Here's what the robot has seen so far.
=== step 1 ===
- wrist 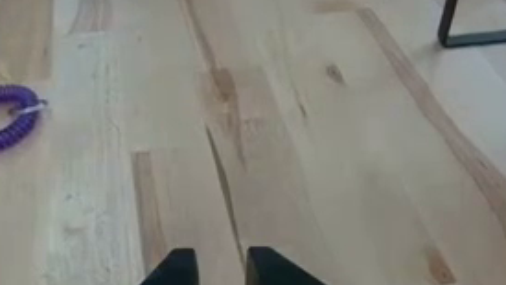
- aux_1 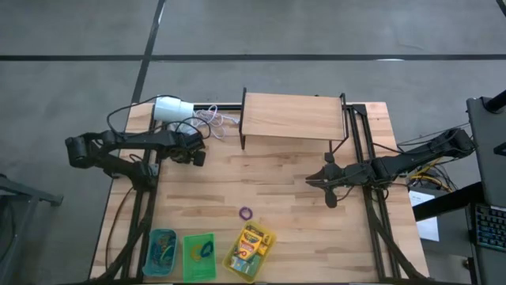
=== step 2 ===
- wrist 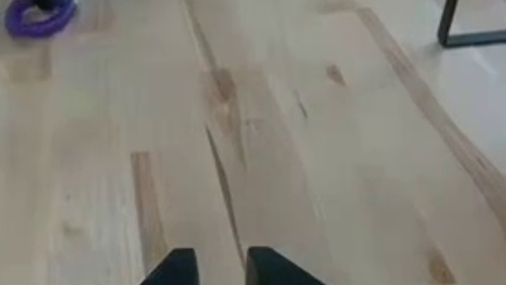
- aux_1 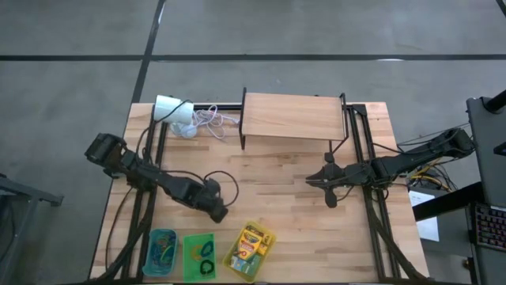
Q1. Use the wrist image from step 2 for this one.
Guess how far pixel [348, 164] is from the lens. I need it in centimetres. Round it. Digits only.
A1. 32

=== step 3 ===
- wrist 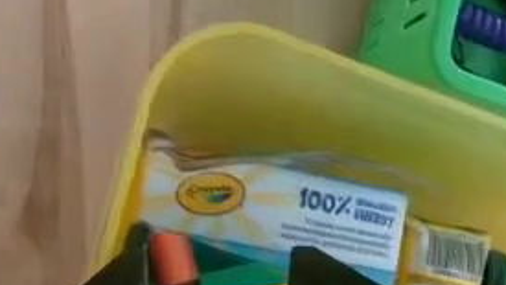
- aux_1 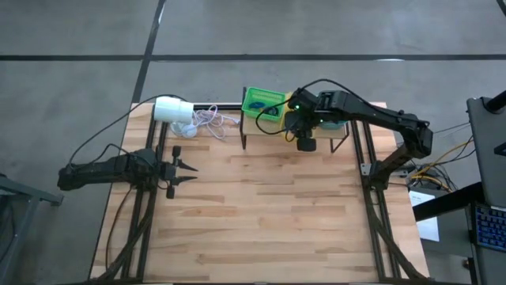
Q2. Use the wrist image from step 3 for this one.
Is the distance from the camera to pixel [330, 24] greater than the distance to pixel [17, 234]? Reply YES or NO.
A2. YES

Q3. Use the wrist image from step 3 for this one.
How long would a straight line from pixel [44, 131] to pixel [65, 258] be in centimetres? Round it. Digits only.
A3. 7

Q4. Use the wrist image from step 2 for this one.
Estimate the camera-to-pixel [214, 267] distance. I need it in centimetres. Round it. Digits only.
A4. 27

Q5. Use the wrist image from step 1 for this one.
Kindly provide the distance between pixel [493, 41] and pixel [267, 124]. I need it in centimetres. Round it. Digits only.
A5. 16

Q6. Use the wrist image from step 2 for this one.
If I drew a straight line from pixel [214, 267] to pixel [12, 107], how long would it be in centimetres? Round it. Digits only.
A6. 17

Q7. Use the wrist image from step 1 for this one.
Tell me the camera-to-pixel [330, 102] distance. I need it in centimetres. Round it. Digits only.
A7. 35

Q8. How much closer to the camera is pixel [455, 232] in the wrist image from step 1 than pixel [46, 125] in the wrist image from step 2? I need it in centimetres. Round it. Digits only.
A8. 5

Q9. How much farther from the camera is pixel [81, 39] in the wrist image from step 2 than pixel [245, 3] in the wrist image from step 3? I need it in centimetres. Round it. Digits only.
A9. 6

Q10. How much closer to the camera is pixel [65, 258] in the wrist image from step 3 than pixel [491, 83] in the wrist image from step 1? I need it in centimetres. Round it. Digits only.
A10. 7

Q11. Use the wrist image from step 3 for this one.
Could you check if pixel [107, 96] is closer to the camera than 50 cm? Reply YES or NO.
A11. YES

